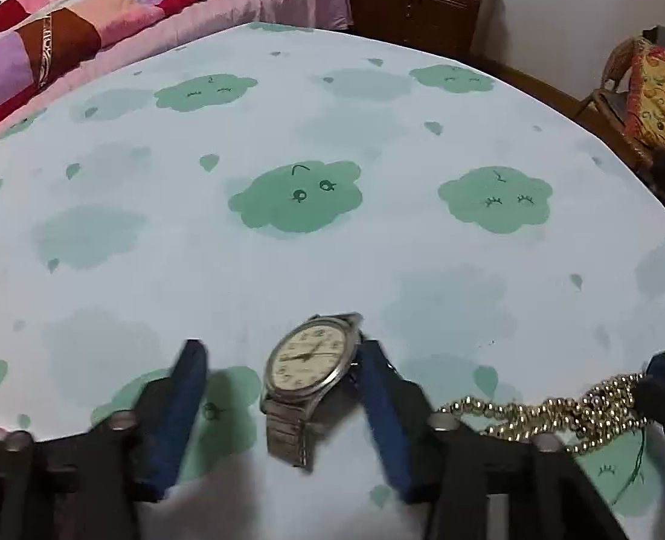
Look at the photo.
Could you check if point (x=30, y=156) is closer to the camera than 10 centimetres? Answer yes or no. no
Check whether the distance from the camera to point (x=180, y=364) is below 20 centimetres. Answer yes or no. yes
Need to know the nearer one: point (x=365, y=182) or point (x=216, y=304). point (x=216, y=304)
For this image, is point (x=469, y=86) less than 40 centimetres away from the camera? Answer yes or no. yes
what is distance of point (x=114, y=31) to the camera 62 centimetres
